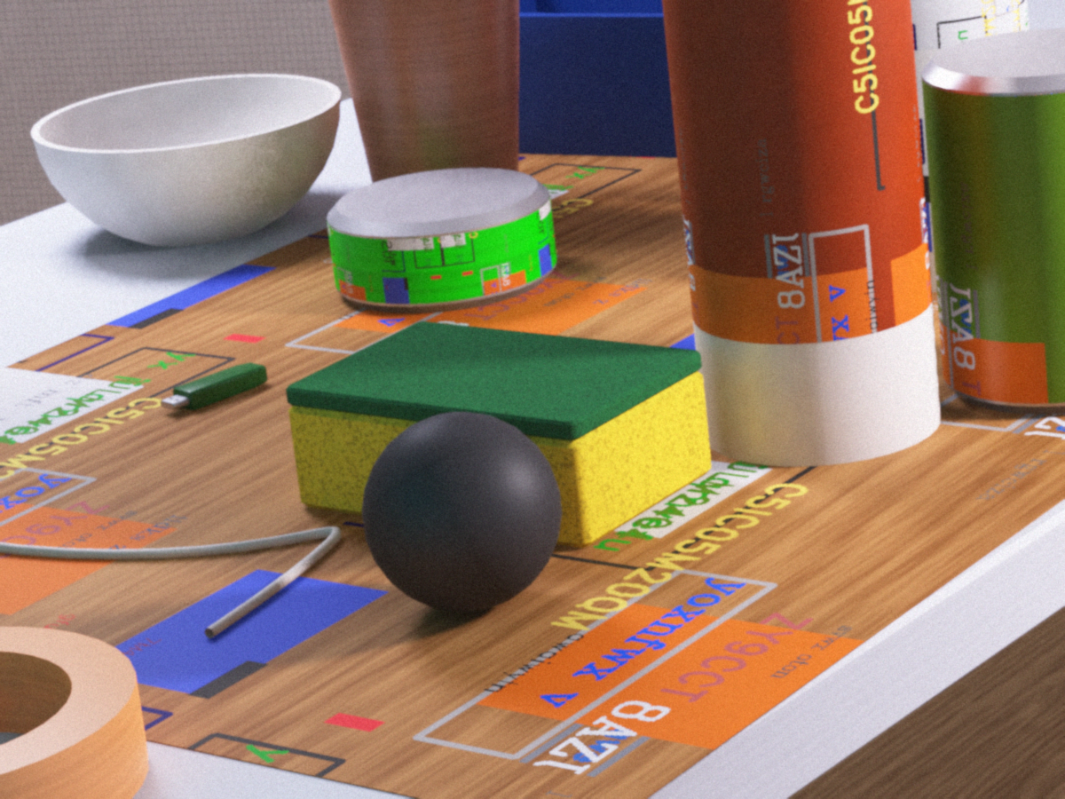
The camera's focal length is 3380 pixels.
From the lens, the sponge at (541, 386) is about 102.6 centimetres away.
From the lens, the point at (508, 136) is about 136.8 centimetres away.
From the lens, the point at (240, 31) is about 422.4 centimetres away.
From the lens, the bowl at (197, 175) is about 134.4 centimetres away.
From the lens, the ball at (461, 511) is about 93.3 centimetres away.
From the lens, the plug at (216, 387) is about 117.8 centimetres away.
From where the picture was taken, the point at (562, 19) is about 144.4 centimetres away.
